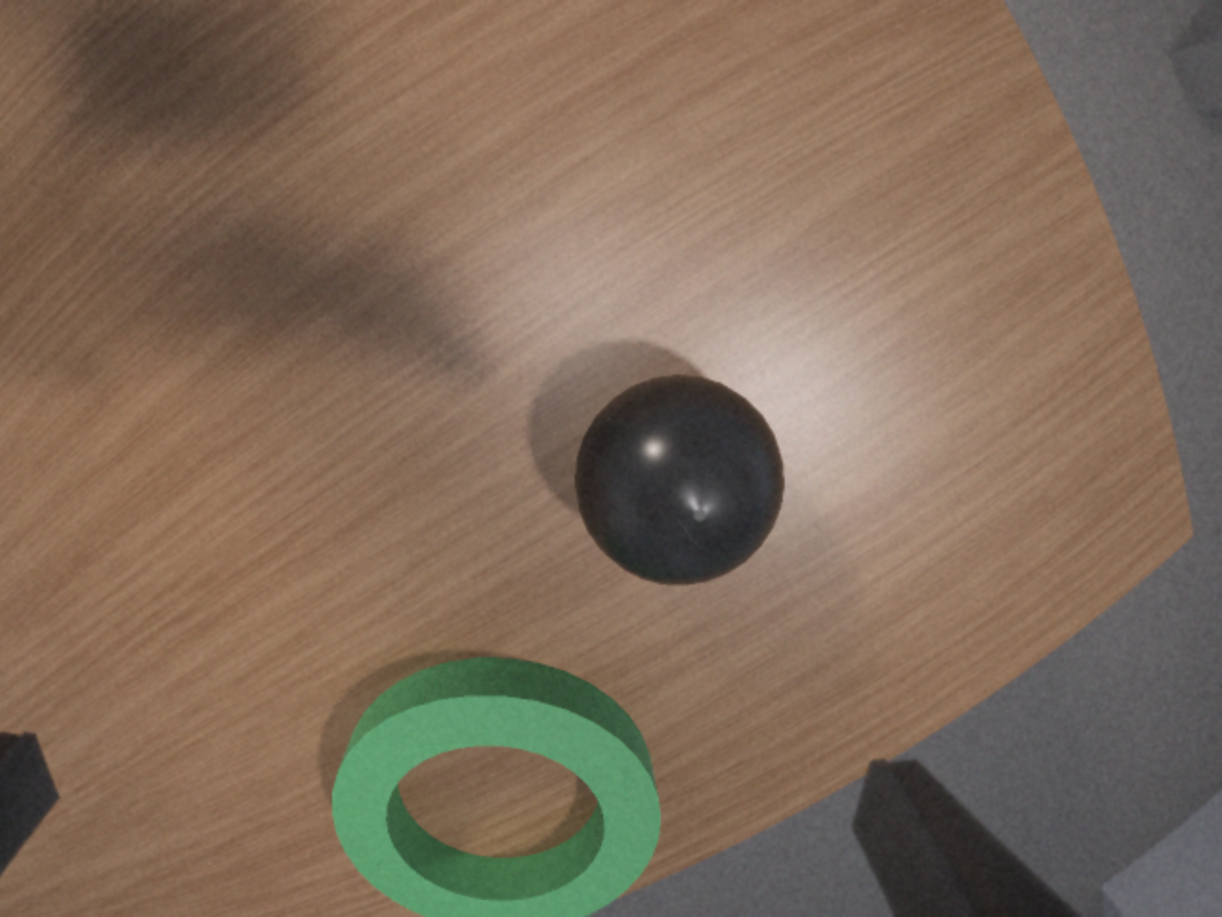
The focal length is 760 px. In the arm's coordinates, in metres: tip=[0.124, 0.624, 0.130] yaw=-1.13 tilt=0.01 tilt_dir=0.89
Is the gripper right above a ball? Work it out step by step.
Ball: at (678, 480)
Where the gripper would land: (499, 462)
Gap right in the picture ≈ 0.045 m
Gap up in the picture ≈ 0.011 m (measured in the arm's xy plane; from this camera angle, the point appears below the landing spot)
Picture right, in the arm's axes = (cos(yaw), sin(yaw)) = (cos(-1.13), sin(-1.13)) = (0.427, -0.904)
Picture up, in the arm's axes = (-sin(yaw), cos(yaw)) = (0.904, 0.427)
Move = gap right * picture right + gap up * picture up = 0.045 * (0.427, -0.904) + 0.011 * (0.904, 0.427) = (0.029, -0.036) m
New position = tip + move = (0.124, 0.624) + (0.029, -0.036) = (0.153, 0.588) m
Distance to move = sqrt(0.029^2 + (-0.036)^2) = 0.046 m
Lined up (within 0.02 m)? 0.046 >= 0.02, so no
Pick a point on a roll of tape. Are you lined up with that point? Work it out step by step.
Roll of tape: at (503, 717)
Where the gripper would land: (499, 462)
Gap right in the picture ≈ 0.001 m
Gap up in the picture ≈ -0.076 m
Picture right, in the arm's axes = (cos(yaw), sin(yaw)) = (cos(-1.13), sin(-1.13)) = (0.427, -0.904)
Picture up, in the arm's axes = (-sin(yaw), cos(yaw)) = (0.904, 0.427)
Move = gap right * picture right + gap up * picture up = 0.001 * (0.427, -0.904) + (-0.076) * (0.904, 0.427) = (-0.068, -0.033) m
New position = tip + move = (0.124, 0.624) + (-0.068, -0.033) = (0.056, 0.591) m
Distance to move = sqrt((-0.068)^2 + (-0.033)^2) = 0.076 m
Lined up (within 0.02 m)? 0.076 >= 0.02, so no
